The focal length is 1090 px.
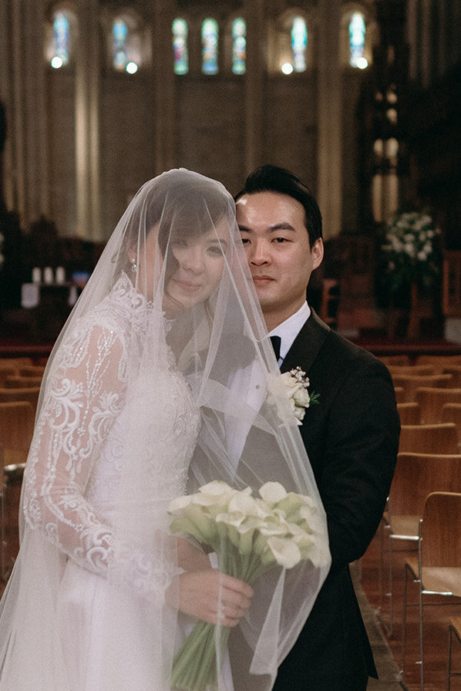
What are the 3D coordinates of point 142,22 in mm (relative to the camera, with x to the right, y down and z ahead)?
(-2269, -8283, 28312)

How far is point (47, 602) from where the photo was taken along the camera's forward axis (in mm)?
2015

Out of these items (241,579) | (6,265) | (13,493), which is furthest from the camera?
(6,265)

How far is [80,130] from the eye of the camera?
2753 centimetres

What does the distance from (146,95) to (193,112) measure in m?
1.29

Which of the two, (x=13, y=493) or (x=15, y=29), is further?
(x=15, y=29)

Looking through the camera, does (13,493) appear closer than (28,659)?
No

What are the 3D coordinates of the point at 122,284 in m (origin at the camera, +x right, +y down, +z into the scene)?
(-0.20, -0.11, 2.04)

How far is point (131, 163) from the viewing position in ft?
92.8

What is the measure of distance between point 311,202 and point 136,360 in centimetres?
44

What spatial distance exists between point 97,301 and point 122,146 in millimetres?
26714

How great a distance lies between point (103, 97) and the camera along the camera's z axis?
28178mm

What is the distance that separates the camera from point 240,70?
93.3 feet

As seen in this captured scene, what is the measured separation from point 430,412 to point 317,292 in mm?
3946

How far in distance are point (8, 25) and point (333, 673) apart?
24.6m

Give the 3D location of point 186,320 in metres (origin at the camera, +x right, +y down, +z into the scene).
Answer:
(-0.08, -0.05, 2.02)

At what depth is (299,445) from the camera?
1867 mm

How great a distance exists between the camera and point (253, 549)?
1752 millimetres

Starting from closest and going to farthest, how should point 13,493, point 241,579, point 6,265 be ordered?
1. point 241,579
2. point 13,493
3. point 6,265

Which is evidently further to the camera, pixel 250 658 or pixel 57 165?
pixel 57 165

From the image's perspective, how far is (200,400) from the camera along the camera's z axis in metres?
1.98

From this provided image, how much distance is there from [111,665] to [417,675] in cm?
256

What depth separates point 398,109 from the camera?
19528 mm
